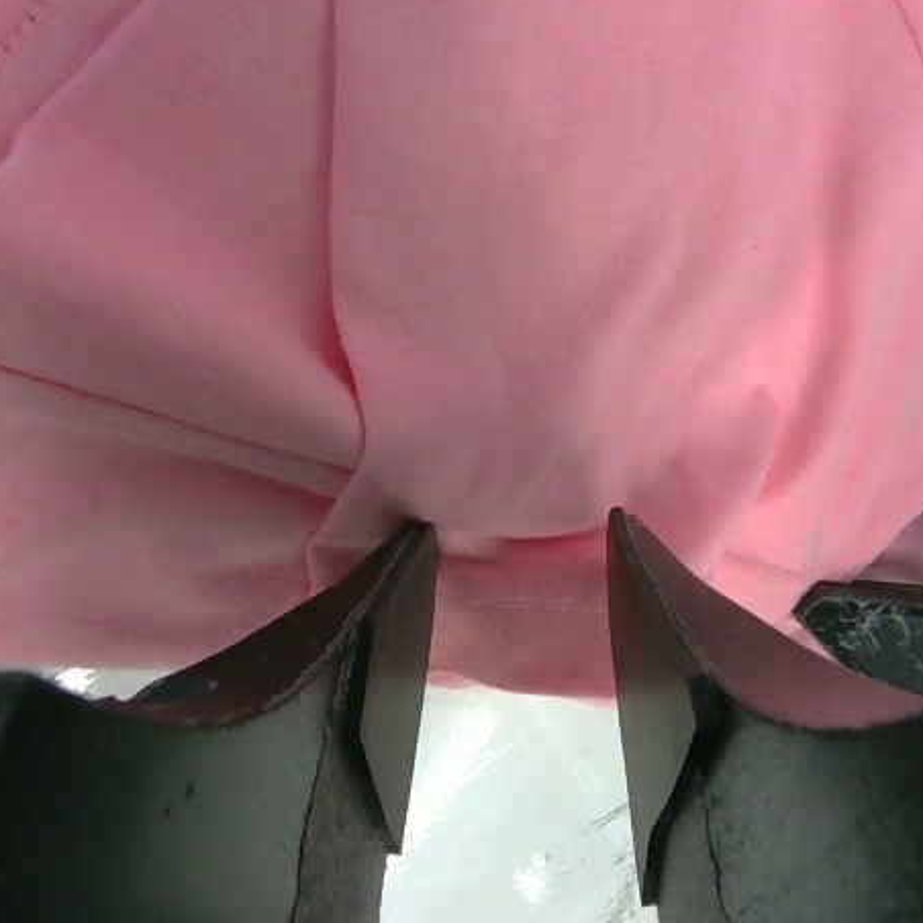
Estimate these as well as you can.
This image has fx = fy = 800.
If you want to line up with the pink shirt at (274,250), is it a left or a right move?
left

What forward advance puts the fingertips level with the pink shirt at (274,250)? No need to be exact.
The pink shirt at (274,250): 0.01 meters.

